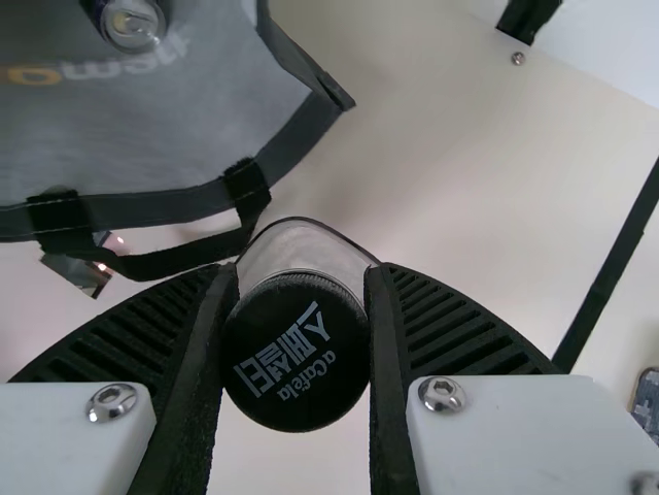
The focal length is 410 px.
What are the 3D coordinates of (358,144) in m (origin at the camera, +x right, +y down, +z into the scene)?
(0.028, -0.098, 0.391)

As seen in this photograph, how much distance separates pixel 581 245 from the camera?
370 mm

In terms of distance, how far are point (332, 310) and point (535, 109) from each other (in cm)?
38.4

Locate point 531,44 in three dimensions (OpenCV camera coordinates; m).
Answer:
(0.200, -0.200, 0.398)

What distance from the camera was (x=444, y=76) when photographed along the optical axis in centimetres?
39.9

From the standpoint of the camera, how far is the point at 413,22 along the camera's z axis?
408 millimetres

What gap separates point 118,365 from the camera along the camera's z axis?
0.251 ft

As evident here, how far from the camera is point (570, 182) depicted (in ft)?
1.243

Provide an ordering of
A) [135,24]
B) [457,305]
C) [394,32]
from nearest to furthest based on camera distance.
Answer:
[457,305] < [135,24] < [394,32]

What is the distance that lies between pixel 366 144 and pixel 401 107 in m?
0.051

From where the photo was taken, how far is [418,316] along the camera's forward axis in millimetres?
95

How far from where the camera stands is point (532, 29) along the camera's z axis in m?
0.382

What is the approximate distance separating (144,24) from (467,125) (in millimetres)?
309

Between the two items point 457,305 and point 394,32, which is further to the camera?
point 394,32

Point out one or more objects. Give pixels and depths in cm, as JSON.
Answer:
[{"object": "can", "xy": [135, 22], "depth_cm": 34.7}]

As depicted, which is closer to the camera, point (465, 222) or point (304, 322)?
point (304, 322)

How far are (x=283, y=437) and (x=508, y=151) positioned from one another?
0.336 metres

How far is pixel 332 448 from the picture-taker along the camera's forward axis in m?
0.350
